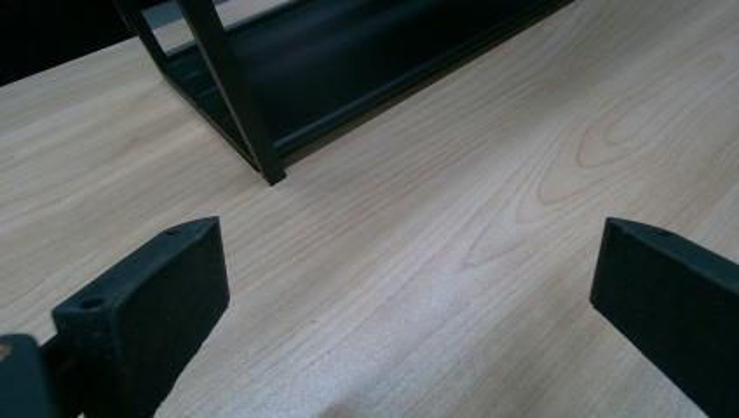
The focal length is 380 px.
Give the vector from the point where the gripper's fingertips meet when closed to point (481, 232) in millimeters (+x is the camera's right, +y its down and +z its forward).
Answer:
(28, 0, 13)

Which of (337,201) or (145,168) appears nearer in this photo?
(337,201)

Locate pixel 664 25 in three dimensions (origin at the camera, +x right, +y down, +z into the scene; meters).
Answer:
(0.164, -0.103, 0.209)

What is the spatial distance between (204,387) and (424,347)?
2.43 inches

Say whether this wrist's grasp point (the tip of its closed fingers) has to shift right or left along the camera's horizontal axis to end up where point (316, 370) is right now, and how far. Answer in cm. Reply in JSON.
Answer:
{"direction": "left", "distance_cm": 2.4}

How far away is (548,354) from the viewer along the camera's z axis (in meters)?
0.10

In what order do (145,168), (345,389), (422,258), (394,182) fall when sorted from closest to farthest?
(345,389) → (422,258) → (394,182) → (145,168)

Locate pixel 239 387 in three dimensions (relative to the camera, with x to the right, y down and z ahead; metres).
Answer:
(-0.036, 0.049, 0.103)

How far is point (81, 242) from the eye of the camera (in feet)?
0.52

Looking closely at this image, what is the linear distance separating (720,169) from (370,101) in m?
0.14

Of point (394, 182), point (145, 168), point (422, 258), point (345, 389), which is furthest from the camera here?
point (145, 168)

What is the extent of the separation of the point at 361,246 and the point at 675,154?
12.0 cm

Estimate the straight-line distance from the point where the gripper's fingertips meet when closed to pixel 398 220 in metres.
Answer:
0.02

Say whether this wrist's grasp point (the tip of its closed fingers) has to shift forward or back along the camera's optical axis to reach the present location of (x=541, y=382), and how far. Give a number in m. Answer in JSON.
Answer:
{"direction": "back", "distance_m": 0.022}

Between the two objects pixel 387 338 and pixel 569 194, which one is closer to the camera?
pixel 387 338

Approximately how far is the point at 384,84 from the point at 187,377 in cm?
15.3

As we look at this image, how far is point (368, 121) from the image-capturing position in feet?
0.62

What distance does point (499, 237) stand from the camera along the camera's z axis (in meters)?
0.12

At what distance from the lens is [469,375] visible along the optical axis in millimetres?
95

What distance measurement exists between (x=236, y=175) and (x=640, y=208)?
16.0 cm

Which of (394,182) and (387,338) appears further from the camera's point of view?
(394,182)

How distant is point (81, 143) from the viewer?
0.746 feet

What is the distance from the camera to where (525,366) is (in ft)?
0.31

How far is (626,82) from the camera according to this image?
17.5 centimetres

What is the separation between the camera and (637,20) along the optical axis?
220 millimetres

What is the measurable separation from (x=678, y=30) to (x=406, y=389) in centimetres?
23.7

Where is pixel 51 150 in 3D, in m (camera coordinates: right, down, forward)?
(-0.192, -0.036, 0.227)
